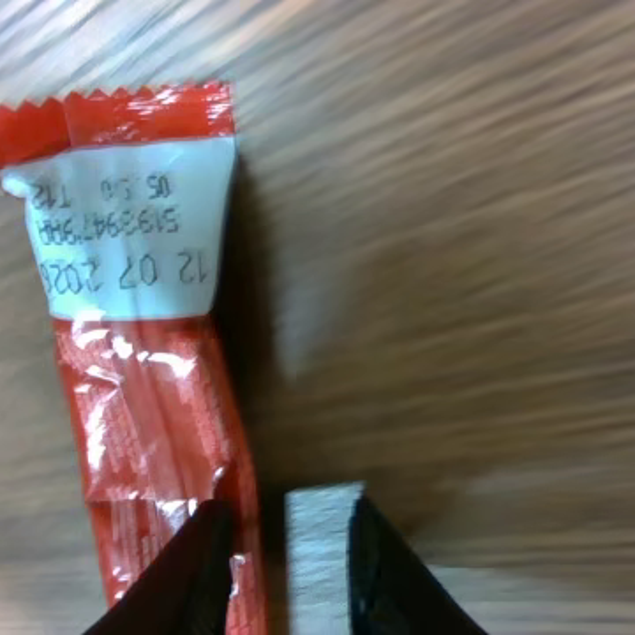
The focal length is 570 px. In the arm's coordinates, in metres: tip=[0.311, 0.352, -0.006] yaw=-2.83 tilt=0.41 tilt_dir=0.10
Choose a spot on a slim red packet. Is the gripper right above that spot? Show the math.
Slim red packet: pixel (147, 353)
Going straight down, the gripper lands at: (302, 505)
Error right in the picture ≈ -0.021 m
Error up in the picture ≈ 0.029 m
Picture right, in the arm's axes = (cos(yaw), sin(yaw)) = (cos(-2.83), sin(-2.83)) = (-0.952, -0.307)
Picture up, in the arm's axes = (-sin(yaw), cos(yaw)) = (0.307, -0.952)
Move = error right * picture right + error up * picture up = -0.021 * (-0.952, -0.307) + 0.029 * (0.307, -0.952) = (0.029, -0.021) m
Goal = tip + move = (0.311, 0.352) + (0.029, -0.021) = (0.340, 0.331) m
Distance to move = sqrt(0.029^2 + (-0.021)^2) = 0.036 m
Lined up (within 0.02 m)? 0.036 >= 0.02, so no
